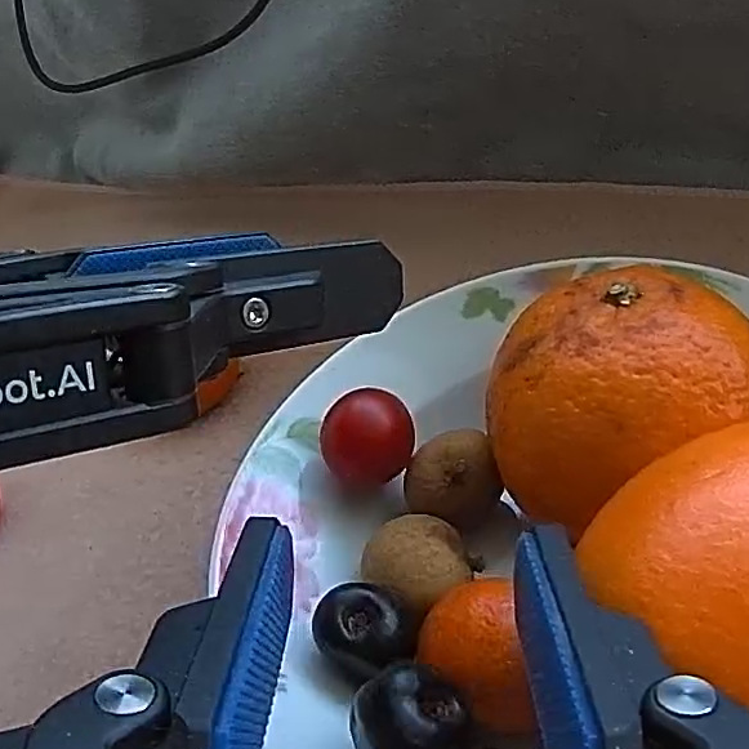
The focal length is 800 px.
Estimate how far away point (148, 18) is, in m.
0.318
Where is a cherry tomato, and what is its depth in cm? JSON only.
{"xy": [366, 435], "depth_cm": 19.8}
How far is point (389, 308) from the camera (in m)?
0.160
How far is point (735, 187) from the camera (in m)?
0.270
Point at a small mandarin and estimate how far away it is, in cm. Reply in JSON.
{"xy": [477, 649], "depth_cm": 14.7}
